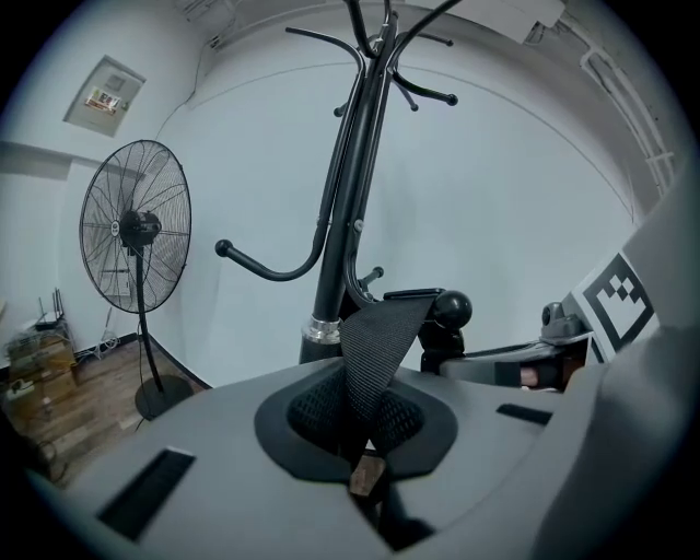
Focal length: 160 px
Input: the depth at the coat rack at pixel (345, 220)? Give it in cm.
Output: Estimated at 17 centimetres.
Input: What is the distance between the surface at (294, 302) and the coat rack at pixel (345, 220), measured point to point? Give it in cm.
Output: Roughly 57 centimetres in a straight line.
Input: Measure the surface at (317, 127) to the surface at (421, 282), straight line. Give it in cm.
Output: Best guess: 82 centimetres.
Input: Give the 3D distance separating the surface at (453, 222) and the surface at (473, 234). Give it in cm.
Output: Just about 9 centimetres.
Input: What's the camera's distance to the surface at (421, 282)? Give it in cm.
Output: 58 centimetres from the camera.
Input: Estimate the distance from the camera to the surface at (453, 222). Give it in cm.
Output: 55 centimetres.
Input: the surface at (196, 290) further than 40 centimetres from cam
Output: Yep
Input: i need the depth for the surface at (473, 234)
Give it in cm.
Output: It's roughly 54 centimetres from the lens.
